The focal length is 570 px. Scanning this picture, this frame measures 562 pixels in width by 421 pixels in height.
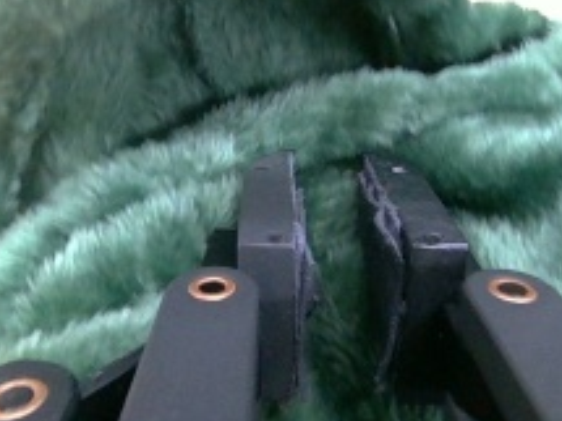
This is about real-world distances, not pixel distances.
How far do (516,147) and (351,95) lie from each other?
0.03 m

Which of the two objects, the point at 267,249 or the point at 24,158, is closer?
the point at 267,249

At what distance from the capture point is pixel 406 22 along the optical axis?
109 millimetres

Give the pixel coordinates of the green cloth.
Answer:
(239, 24)

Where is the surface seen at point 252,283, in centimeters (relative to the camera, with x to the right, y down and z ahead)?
(-0.4, 0.9, 6.9)

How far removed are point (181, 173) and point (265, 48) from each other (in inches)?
1.28

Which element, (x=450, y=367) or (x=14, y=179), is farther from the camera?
(x=14, y=179)

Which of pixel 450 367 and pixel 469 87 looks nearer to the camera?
pixel 450 367

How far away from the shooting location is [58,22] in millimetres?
94

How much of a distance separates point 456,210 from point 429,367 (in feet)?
0.10

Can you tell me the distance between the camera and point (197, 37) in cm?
10.9

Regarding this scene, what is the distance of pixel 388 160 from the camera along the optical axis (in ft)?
0.33

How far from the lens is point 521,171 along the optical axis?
9.5cm

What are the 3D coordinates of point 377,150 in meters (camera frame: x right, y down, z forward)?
(0.017, -0.011, 0.102)

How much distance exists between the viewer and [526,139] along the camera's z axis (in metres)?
0.10

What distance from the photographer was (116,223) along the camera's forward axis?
9.3 cm

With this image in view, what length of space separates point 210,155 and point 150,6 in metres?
0.03

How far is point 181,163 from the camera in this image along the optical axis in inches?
3.91
